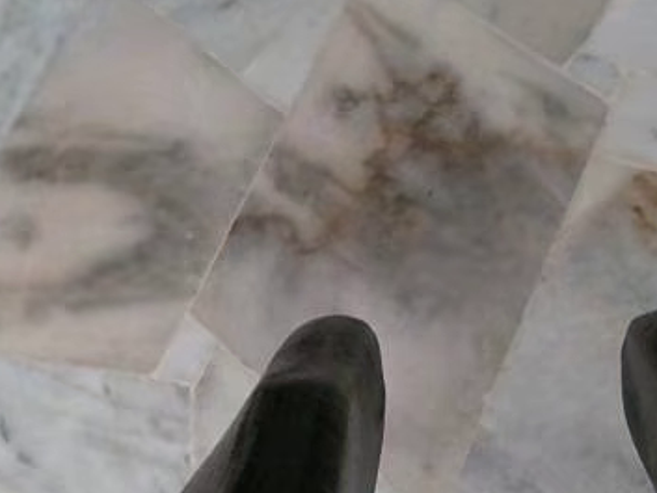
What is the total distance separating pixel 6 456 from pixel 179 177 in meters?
0.347

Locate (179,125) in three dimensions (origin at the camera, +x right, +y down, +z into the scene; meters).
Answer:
(-0.164, -0.133, 0.888)

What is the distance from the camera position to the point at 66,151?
92.3cm

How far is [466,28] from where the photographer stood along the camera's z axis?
823 millimetres

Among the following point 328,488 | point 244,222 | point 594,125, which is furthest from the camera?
point 244,222

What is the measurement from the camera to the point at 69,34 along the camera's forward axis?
97.7cm

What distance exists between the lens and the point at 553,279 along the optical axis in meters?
0.703

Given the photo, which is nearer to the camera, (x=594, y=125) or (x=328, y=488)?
(x=328, y=488)

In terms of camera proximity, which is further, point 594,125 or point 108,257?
point 108,257

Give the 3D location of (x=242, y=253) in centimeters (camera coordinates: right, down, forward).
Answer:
(-8.7, 1.0, 80.8)

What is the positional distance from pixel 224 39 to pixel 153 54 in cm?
8.8

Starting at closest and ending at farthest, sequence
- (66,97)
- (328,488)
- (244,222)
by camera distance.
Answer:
(328,488), (244,222), (66,97)

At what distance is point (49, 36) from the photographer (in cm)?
98.6

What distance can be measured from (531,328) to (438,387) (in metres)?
0.106

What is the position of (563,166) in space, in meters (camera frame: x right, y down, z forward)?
(0.235, -0.080, 0.738)

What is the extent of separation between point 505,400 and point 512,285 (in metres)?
0.112

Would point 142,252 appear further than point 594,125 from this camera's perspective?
Yes

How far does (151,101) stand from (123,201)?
0.125m

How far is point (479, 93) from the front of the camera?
0.792m

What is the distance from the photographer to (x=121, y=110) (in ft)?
3.015

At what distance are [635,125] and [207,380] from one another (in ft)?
1.647

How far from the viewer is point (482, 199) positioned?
0.750m

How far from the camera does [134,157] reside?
0.892 meters
